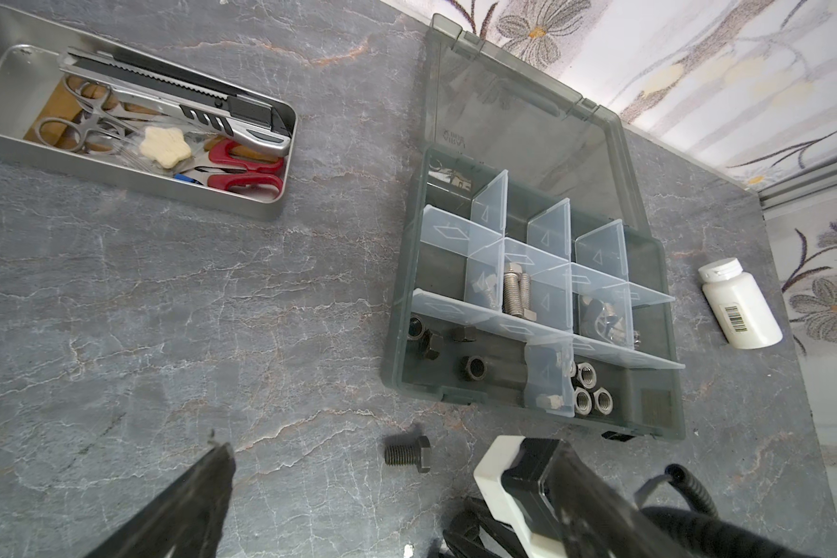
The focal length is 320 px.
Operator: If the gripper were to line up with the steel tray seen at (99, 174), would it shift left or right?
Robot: left
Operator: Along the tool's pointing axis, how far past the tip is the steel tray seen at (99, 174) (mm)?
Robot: 157
